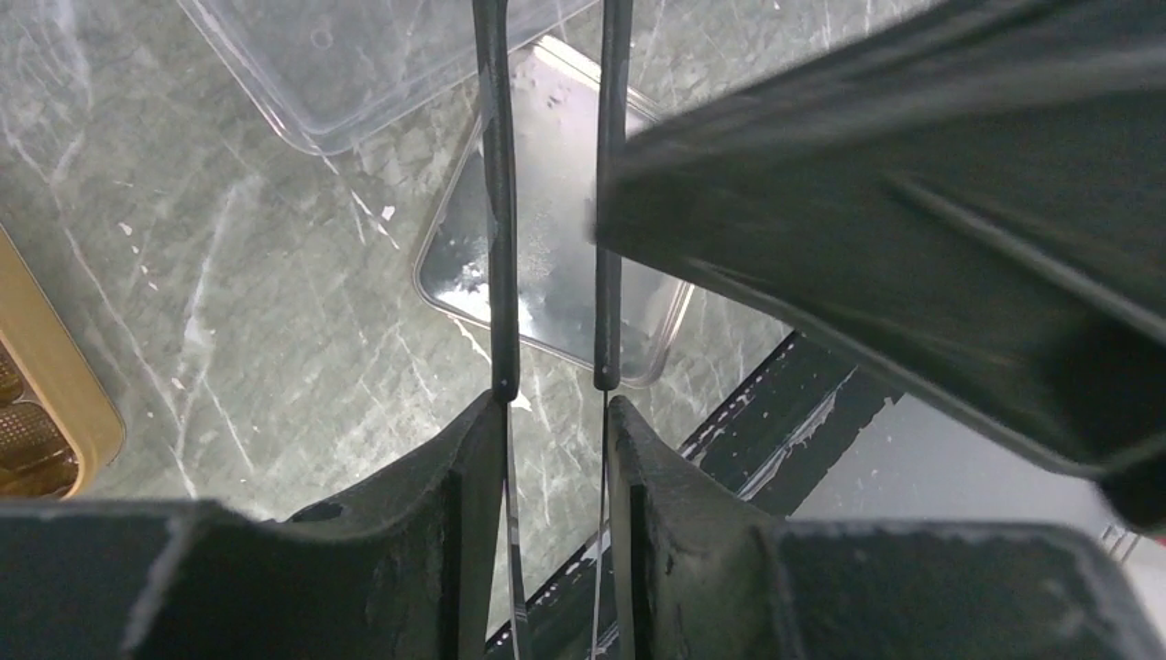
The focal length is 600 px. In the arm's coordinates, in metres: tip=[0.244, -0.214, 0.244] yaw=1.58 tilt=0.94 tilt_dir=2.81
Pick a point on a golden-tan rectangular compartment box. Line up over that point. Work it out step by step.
Golden-tan rectangular compartment box: pixel (54, 385)
Going straight down, the gripper lands at: (413, 353)
Offset right in the image ≈ -0.159 m
Offset up in the image ≈ -0.011 m
Image right, in the arm's axes = (cos(yaw), sin(yaw)) = (cos(1.58), sin(1.58)) = (-0.009, 1.000)
Image up, in the arm's axes = (-sin(yaw), cos(yaw)) = (-1.000, -0.009)
Move = offset right × image right + offset up × image up = -0.159 × (-0.009, 1.000) + (-0.011) × (-1.000, -0.009) = (0.012, -0.159) m
Goal = tip + move = (0.244, -0.214) + (0.012, -0.159) = (0.256, -0.373) m
Distance to move = √(0.012² + (-0.159)²) = 0.159 m
Lined up before moving (within 0.02 m)? 0.159 ≥ 0.02, so no
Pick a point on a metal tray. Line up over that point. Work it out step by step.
Metal tray: pixel (552, 72)
Going straight down, the gripper lands at: (413, 353)
Offset right in the image ≈ 0.084 m
Offset up in the image ≈ 0.181 m
Image right, in the arm's axes = (cos(yaw), sin(yaw)) = (cos(1.58), sin(1.58)) = (-0.009, 1.000)
Image up, in the arm's axes = (-sin(yaw), cos(yaw)) = (-1.000, -0.009)
Move = offset right × image right + offset up × image up = 0.084 × (-0.009, 1.000) + 0.181 × (-1.000, -0.009) = (-0.182, 0.082) m
Goal = tip + move = (0.244, -0.214) + (-0.182, 0.082) = (0.062, -0.132) m
Distance to move = √((-0.182)² + 0.082²) = 0.200 m
Lined up before moving (within 0.02 m)? 0.200 ≥ 0.02, so no
